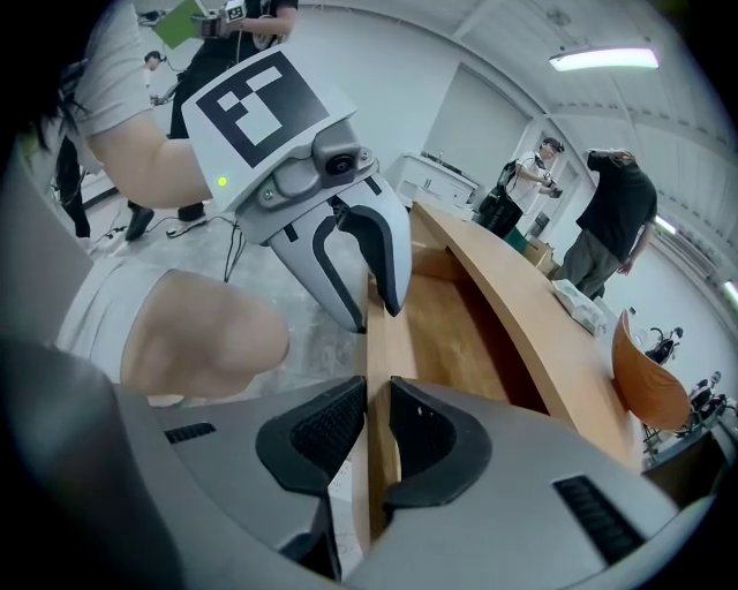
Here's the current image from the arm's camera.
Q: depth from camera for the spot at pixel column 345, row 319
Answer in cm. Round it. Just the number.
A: 13
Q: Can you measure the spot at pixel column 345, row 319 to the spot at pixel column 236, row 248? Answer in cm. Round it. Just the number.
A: 98
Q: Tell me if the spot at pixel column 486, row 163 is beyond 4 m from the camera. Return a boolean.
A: false
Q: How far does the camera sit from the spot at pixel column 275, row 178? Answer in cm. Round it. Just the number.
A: 8
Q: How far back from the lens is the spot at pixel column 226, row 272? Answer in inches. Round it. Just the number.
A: 25
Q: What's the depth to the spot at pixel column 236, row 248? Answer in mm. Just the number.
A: 757
